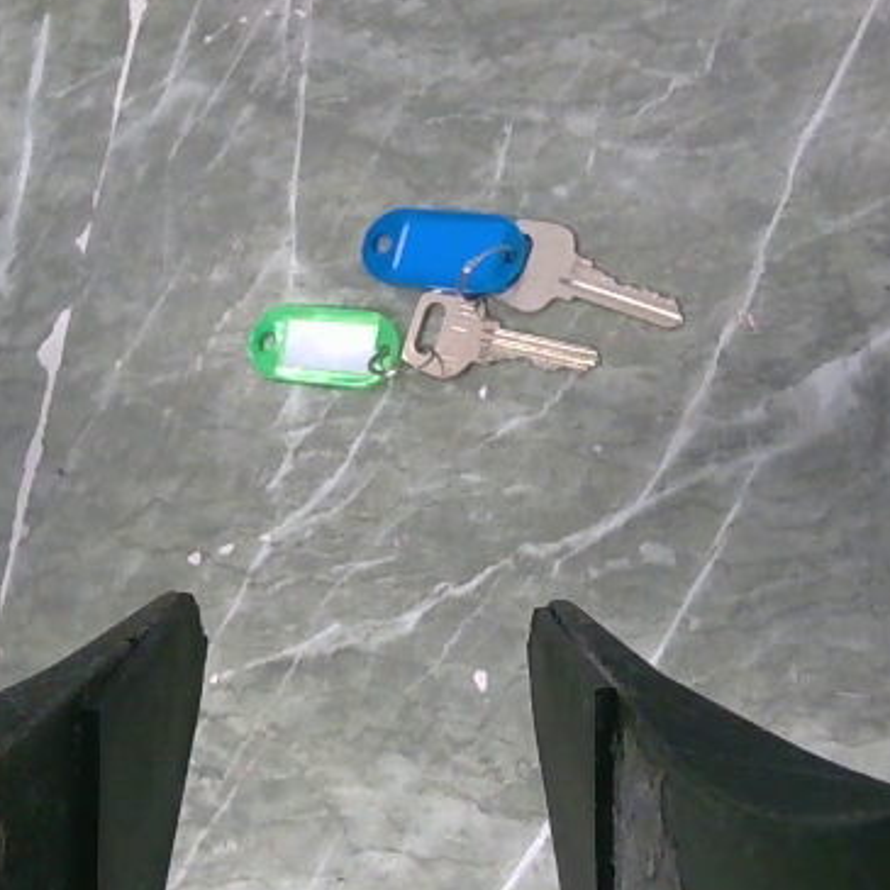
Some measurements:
Which side of the green-tagged key at (330, 347), right or left from the camera's view, is farther from the blue-tagged key at (471, 252) for a hand to reach in?
left

If the blue-tagged key at (471, 252) and the green-tagged key at (330, 347) swapped places, which way would the green-tagged key at (330, 347) have to move across the image, left or right?
right

